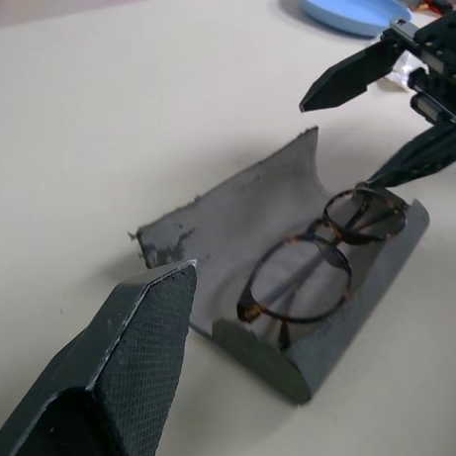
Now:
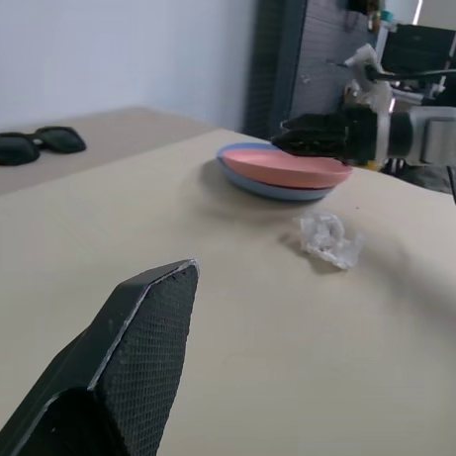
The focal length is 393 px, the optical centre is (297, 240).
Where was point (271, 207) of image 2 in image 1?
[344, 40]
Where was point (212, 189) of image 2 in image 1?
[290, 21]
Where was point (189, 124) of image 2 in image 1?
out of view
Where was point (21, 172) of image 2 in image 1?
out of view
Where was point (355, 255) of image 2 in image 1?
hidden
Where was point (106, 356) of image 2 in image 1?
on the gripper
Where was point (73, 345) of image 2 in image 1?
on the gripper
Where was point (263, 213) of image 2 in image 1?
[337, 44]
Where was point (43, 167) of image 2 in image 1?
out of view
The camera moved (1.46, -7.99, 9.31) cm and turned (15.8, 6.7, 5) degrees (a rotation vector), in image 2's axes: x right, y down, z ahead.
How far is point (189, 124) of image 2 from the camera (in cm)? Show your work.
In image 1: out of view, so can't triangulate
Depth by eye ≈ 79.7 cm
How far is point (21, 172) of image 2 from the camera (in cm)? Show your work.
In image 1: out of view, so can't triangulate
Depth by eye ≈ 47.6 cm
